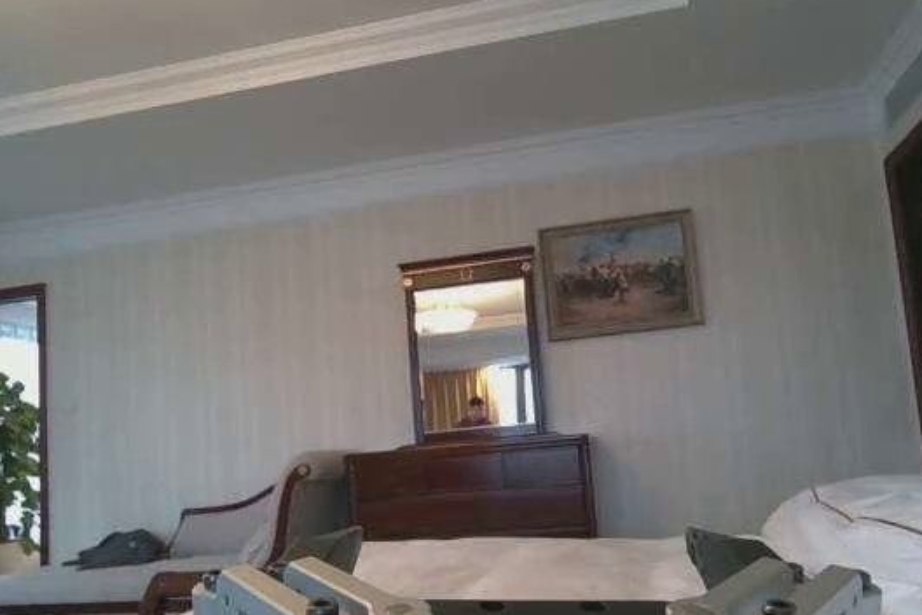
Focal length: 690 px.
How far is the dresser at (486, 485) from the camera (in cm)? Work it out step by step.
True span ≈ 110.0 cm
Edge pixels: (350, 488), (591, 484)
Span in pixels = sqrt((591 - 350)^2 + (488 - 484)^2) = 241 px
Distance = focal length * true span / span in pixels = 690 * 110.0 / 241 = 314.9 cm
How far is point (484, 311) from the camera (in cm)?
352.9
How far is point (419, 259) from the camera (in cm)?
364.4
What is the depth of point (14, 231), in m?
4.111
